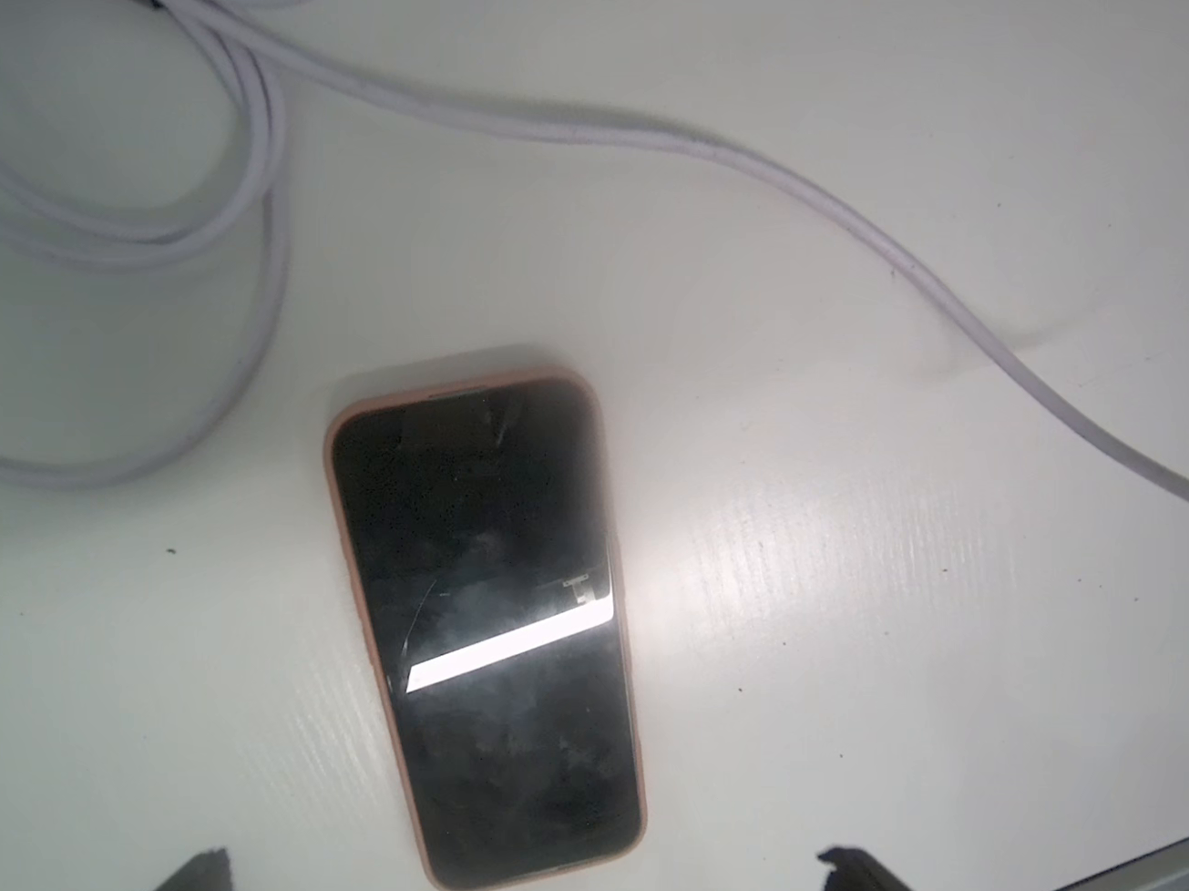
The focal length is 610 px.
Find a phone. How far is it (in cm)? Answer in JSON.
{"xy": [464, 472], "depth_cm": 16.3}
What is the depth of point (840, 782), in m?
0.219
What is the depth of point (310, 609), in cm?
17.7
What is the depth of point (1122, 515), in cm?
20.6
